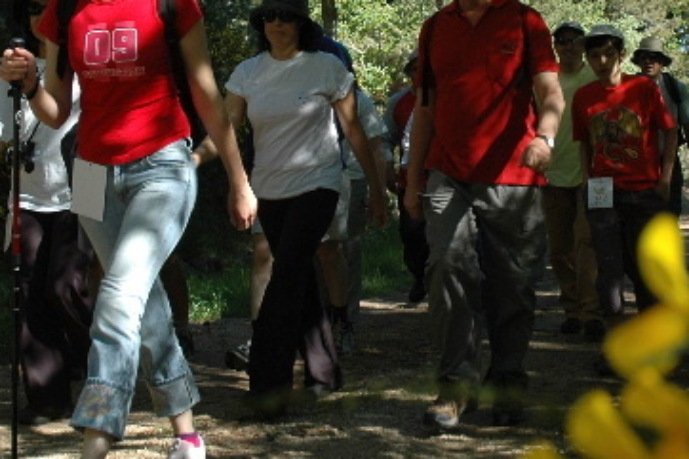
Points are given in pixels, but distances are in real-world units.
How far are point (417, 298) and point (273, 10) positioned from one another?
4.07 m

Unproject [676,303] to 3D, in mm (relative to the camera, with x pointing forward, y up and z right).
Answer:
(715, -37, 167)

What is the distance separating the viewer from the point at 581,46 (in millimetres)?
9117

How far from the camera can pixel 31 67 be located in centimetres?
514

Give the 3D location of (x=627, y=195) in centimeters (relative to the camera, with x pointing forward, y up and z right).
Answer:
(814, 20, 163)

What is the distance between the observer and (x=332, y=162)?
6.52m

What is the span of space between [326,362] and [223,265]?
20.9 feet

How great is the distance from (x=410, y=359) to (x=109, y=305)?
3.39m

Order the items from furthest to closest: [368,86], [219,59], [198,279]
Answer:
[368,86] → [219,59] → [198,279]

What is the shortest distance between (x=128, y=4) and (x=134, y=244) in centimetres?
85

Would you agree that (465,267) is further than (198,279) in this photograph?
No

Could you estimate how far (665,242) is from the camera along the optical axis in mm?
741

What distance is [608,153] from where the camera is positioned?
818 cm

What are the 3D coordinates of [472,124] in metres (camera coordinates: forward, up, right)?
(5.94, 0.44, 0.54)

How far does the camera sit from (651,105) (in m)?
8.30

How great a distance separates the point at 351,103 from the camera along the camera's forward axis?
264 inches

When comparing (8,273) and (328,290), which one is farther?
(8,273)

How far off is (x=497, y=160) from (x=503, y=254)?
1.30ft

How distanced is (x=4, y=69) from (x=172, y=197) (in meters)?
0.78

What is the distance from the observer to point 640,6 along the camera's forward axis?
55230 millimetres

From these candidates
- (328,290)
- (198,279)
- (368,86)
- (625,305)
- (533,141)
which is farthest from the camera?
(368,86)

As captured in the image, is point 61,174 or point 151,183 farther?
point 61,174

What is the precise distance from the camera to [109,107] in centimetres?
498
